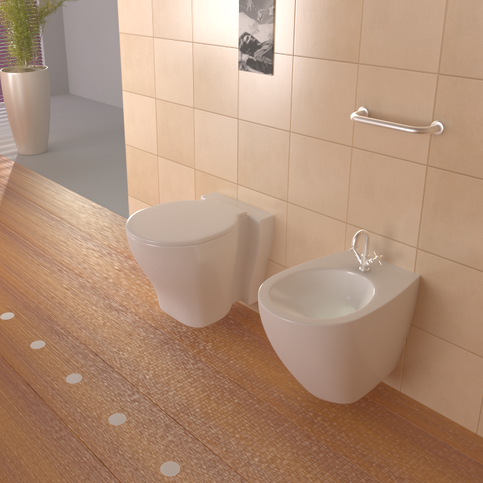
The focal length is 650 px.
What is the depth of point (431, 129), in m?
1.887
